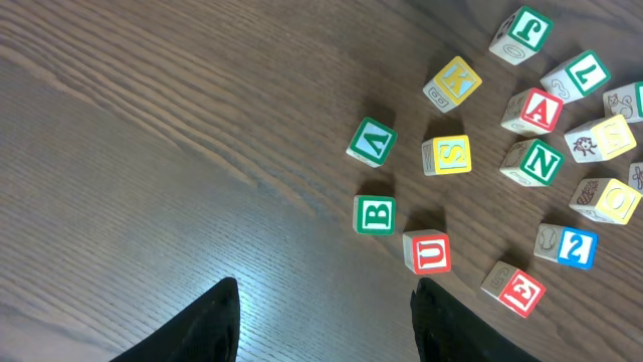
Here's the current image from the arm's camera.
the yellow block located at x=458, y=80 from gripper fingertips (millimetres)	233
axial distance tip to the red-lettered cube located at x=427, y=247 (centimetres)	14.0
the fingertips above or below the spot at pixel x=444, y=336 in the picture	above
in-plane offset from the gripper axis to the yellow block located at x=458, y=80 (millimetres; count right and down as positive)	(110, -29)
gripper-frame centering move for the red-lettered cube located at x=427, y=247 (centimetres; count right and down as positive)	(8.4, 9.0)
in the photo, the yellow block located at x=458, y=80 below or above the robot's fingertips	above
